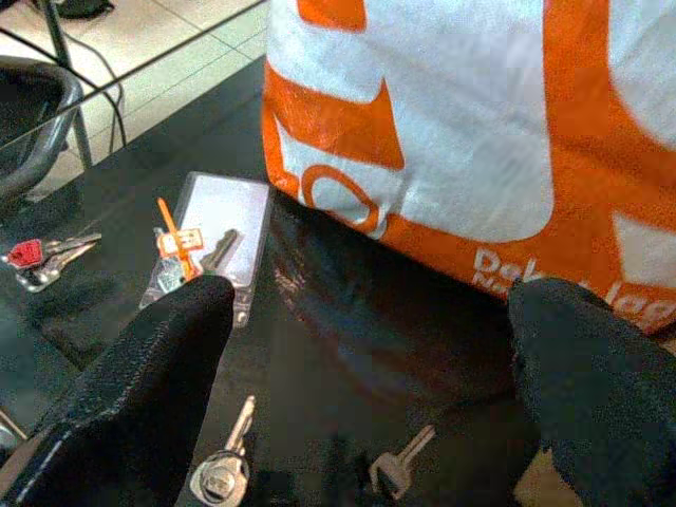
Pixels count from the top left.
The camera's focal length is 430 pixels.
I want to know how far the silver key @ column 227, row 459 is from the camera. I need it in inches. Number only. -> 8.4
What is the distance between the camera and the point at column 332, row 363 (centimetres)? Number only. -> 24.9
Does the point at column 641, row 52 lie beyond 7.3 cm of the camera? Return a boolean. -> true
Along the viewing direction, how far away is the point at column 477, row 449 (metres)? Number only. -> 0.234
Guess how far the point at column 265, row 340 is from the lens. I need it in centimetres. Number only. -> 25.1
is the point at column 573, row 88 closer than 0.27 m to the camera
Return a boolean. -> true
